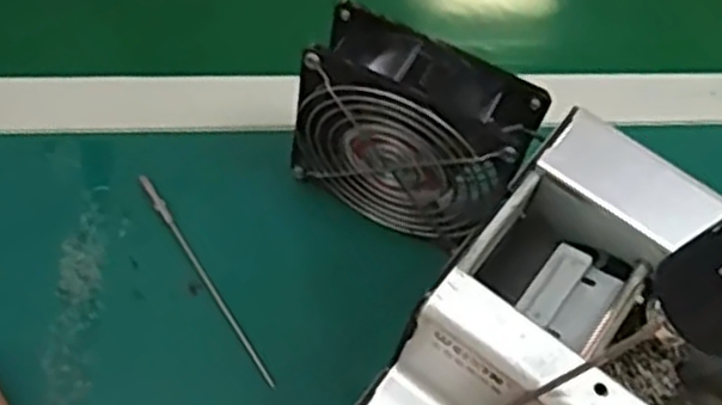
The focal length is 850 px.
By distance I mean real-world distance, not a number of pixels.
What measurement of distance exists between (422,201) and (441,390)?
0.13 meters

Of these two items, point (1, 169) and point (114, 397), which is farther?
point (1, 169)

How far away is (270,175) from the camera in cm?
51.1

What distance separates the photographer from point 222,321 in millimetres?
465

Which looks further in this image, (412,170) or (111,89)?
(111,89)

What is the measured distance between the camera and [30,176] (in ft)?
1.59

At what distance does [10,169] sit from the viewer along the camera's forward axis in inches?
19.23

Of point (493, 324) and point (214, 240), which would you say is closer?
point (493, 324)

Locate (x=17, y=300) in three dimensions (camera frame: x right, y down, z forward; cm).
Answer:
(-18.5, 5.3, 45.1)

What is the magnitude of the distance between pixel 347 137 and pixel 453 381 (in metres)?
0.14

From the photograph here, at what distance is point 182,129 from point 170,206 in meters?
0.05

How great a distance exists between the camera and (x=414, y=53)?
41.7 cm

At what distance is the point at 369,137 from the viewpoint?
439 millimetres

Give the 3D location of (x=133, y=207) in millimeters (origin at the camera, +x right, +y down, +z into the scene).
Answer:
(-132, 3, 487)

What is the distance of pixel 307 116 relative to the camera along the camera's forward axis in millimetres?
451

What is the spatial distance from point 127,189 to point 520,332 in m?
0.27

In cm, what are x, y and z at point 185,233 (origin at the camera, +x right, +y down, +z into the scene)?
(-10.1, 1.8, 48.4)

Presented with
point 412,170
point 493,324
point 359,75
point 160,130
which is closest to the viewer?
point 493,324

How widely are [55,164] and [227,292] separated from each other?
128 millimetres

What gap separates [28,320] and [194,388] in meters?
0.10

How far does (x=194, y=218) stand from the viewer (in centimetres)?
49.0

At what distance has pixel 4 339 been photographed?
44.1 cm

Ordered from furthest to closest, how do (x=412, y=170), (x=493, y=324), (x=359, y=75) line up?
(x=412, y=170)
(x=359, y=75)
(x=493, y=324)
